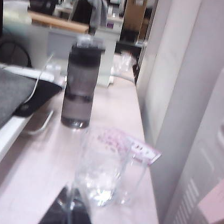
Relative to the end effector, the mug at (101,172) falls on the right.
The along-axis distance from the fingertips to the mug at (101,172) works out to 0.19 m.
